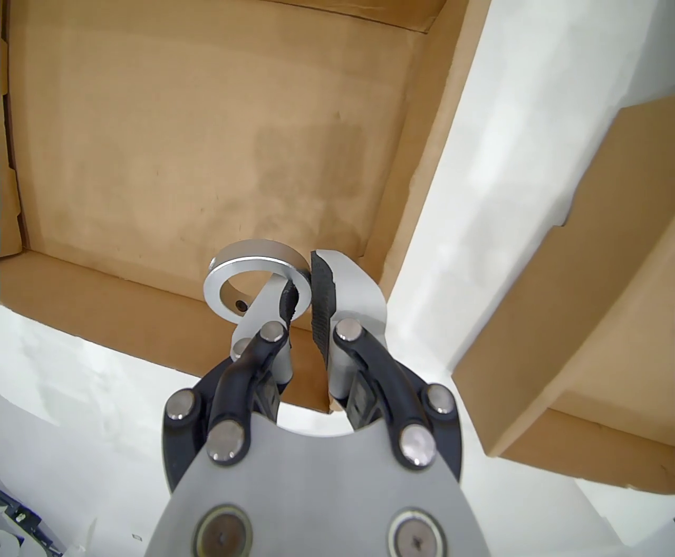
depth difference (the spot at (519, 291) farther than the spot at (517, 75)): 3.6 centimeters
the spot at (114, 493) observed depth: 41.5 centimeters
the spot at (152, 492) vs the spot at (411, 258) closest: The spot at (411, 258)
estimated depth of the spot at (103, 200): 19.0 centimeters
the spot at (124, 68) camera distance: 15.3 centimeters
